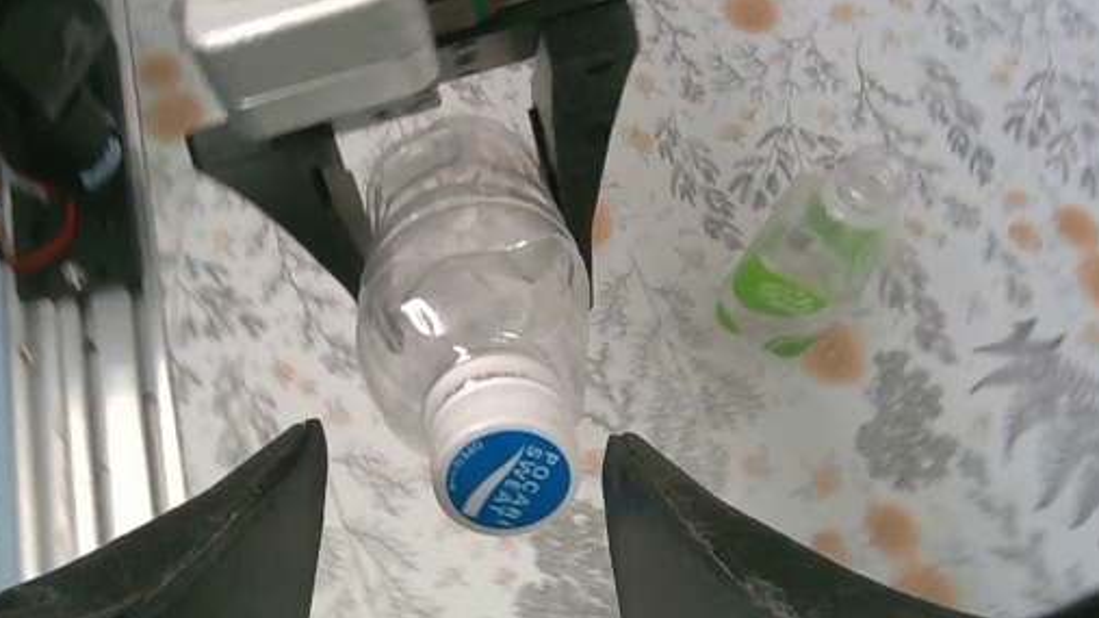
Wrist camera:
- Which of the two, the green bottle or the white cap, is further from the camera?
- The green bottle is deeper.
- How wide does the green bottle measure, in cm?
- Best guess: 5.6 centimetres.
